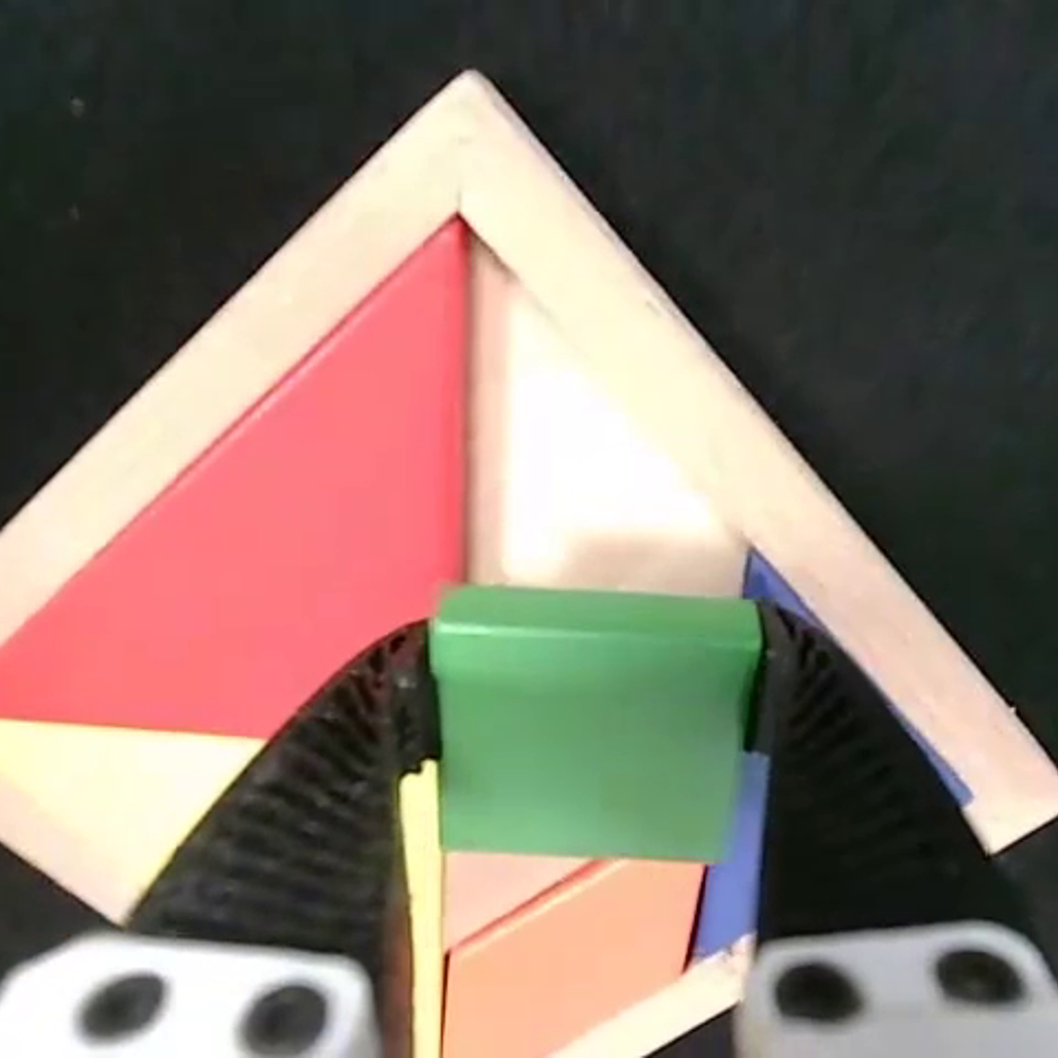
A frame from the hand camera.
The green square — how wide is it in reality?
roughly 37mm
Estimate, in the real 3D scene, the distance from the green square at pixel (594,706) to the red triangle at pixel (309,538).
roughly 43mm
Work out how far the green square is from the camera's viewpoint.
roughly 120mm
